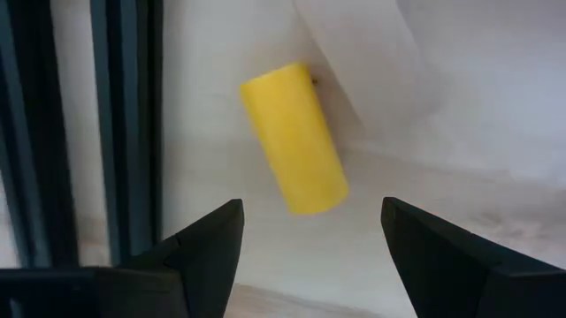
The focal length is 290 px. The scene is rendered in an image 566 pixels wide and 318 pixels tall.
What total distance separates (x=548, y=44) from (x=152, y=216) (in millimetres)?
205

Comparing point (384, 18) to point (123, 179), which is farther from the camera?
point (123, 179)

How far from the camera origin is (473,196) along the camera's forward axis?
0.143 m

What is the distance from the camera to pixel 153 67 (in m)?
0.132

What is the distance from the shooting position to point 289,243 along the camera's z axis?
0.164m

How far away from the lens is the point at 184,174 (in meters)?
0.157

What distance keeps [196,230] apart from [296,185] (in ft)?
0.182

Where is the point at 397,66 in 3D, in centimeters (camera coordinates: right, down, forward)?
(5.0, -4.3, 12.8)

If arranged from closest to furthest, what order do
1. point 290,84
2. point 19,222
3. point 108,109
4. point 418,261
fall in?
point 418,261 → point 290,84 → point 108,109 → point 19,222

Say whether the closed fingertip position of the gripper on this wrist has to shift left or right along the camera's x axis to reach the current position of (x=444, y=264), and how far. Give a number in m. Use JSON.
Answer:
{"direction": "right", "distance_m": 0.029}

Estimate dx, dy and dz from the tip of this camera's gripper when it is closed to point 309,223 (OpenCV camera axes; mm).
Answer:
(3, 15, 49)

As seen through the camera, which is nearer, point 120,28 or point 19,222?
point 120,28

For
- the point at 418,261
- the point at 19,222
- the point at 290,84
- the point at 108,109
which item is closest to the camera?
the point at 418,261

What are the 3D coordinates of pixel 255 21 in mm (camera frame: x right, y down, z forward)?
(-14, -64, 129)

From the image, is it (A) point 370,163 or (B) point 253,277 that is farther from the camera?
(B) point 253,277

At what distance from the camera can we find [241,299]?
180 millimetres

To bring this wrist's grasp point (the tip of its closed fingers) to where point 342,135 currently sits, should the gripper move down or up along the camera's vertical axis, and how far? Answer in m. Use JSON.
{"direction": "up", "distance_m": 0.032}

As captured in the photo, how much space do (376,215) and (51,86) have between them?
180 millimetres

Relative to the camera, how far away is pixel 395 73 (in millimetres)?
129

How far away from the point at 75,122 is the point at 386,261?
7.32 inches

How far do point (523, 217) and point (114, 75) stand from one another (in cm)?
21.1

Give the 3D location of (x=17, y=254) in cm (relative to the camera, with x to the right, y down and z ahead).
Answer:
(-16.2, 5.6, 17.1)

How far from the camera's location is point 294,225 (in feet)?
0.524

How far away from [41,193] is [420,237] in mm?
184

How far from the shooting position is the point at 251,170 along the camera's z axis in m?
0.152

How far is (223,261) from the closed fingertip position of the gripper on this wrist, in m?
0.040

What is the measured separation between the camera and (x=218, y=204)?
161 millimetres
